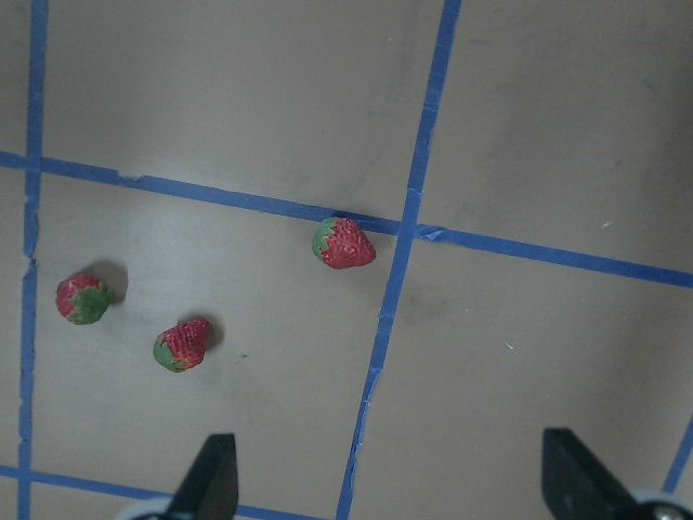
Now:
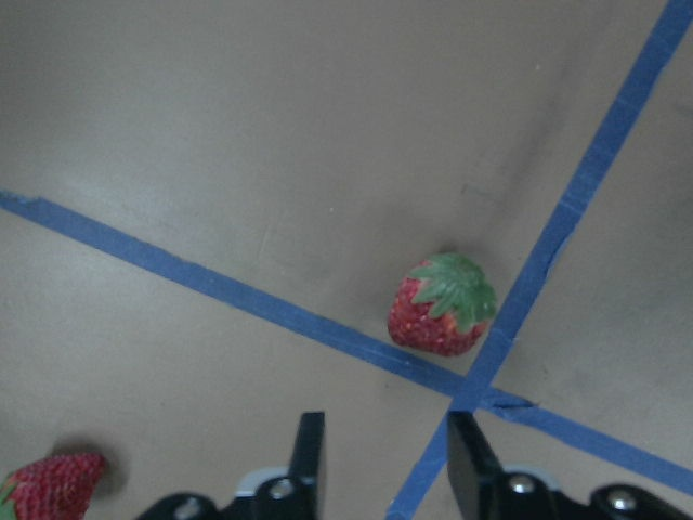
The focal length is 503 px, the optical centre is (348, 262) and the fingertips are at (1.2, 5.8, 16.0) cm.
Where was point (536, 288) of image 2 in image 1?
[425, 159]
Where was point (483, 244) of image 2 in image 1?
[389, 141]
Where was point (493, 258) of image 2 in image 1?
[397, 148]
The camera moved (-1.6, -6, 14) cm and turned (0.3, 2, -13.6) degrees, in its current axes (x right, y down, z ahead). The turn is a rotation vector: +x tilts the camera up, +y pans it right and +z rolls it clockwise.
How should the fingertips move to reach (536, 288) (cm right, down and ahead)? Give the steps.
In image 1: (425, 159)
Lens distortion: small
With the camera's turn undone = (425, 159) rotated by (-0.3, -2, 13.6) degrees = (429, 181)
Disparity in x = 429 - 536 = -107 px
Pixels from centre = 429 - 348 = 81 px
Depth = (focal length * move right - pixels from centre * move ahead) / disparity = (503 * (-1.6) - 81 * 14) / (-107) = (-804.8 - 1134) / (-107) = -1938.8 / (-107) = 18.1 cm
Right of the camera = (x - centre x) * depth / focal length = (536 - 348) * 18.1 / 503 = 6.8 cm
Down from the camera = (y - centre y) * depth / focal length = (288 - 262) * 18.1 / 503 = 0.9 cm
Offset = (right, down, depth) - fingertips = (6.8, 0.9, 18.1) - (1.2, 5.8, 16.0) = (5.6, -4.9, 2.1) cm
Is that point where the fingertips would close? no
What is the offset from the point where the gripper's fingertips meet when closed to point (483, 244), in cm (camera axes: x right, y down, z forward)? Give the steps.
In image 1: (389, 141)
Lens distortion: small
With the camera's turn undone = (389, 141) rotated by (-0.3, -2, 13.6) degrees = (398, 155)
Disparity in y = 155 - 244 = -89 px
Pixels from centre = 155 - 262 = -107 px
Depth = (focal length * move down - pixels from centre * move ahead) / disparity = (503 * (-6) - (-107) * 14) / (-89) = (-3018 - (-1498)) / (-89) = -1520 / (-89) = 17.1 cm
Right of the camera = (x - centre x) * depth / focal length = (483 - 348) * 17.1 / 503 = 4.6 cm
Down from the camera = (y - centre y) * depth / focal length = (244 - 262) * 17.1 / 503 = -0.6 cm
Offset = (right, down, depth) - fingertips = (4.6, -0.6, 17.1) - (1.2, 5.8, 16.0) = (3.4, -6.4, 1.1) cm
Is that point where the fingertips would close? no
